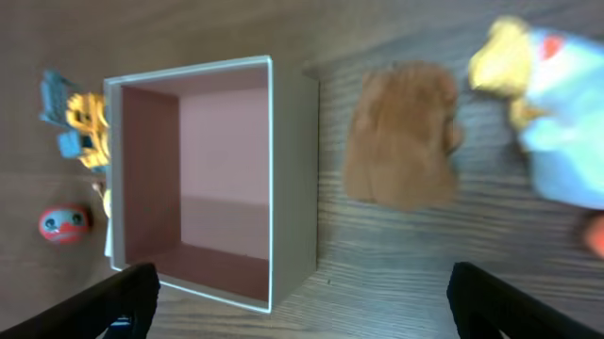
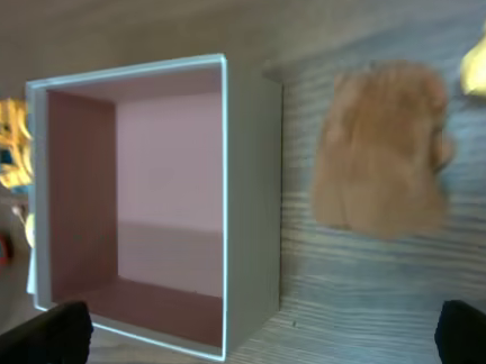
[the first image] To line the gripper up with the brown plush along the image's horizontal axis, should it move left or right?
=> right
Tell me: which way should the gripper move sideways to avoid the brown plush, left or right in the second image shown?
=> left
